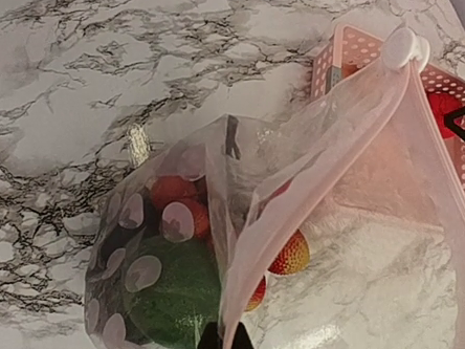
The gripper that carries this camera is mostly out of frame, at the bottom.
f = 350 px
> Does the end effector need a leftward or rightward shift to align with the zip-top bag at pixel column 352, row 198?
A: right
B: left
A: right
> How far in the gripper's pointing direction does the zip-top bag at pixel column 352, row 198 lie beyond the fingertips?
A: 27.5 cm
B: 44.9 cm
A: 27.5 cm
